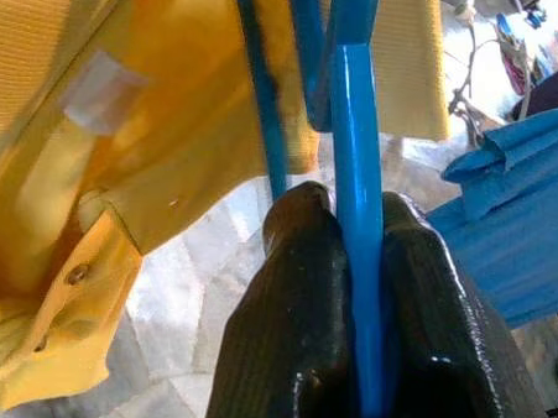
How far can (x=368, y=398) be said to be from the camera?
0.212 ft

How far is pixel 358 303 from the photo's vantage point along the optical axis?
0.223 feet

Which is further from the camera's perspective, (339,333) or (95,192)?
(95,192)

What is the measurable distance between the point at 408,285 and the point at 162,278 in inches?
35.69

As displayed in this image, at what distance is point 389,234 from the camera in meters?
0.073

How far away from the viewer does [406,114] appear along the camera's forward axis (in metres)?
0.121

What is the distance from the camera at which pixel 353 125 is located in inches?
2.98

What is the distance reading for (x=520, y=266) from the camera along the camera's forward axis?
30.09 inches

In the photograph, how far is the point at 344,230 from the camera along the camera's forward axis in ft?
0.239

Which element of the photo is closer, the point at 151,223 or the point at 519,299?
the point at 151,223

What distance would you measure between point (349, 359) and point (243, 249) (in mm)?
1004

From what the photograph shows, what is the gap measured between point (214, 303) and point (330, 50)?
36.37 inches

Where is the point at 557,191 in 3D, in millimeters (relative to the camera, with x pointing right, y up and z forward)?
(366, 24, 635)

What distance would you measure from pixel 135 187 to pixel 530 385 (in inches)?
6.29

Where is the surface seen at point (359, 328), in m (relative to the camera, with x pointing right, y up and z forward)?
(0.011, -0.016, 0.067)

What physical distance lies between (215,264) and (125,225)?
81.3cm

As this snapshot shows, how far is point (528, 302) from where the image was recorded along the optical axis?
82.8cm

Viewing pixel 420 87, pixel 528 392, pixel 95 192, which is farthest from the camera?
pixel 95 192

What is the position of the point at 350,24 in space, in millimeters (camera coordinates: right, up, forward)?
(11, 29, 77)

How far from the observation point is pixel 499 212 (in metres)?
0.674

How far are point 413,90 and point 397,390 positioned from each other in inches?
3.00

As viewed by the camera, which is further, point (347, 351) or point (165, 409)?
point (165, 409)

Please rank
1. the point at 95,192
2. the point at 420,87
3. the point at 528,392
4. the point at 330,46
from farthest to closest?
the point at 95,192
the point at 420,87
the point at 330,46
the point at 528,392
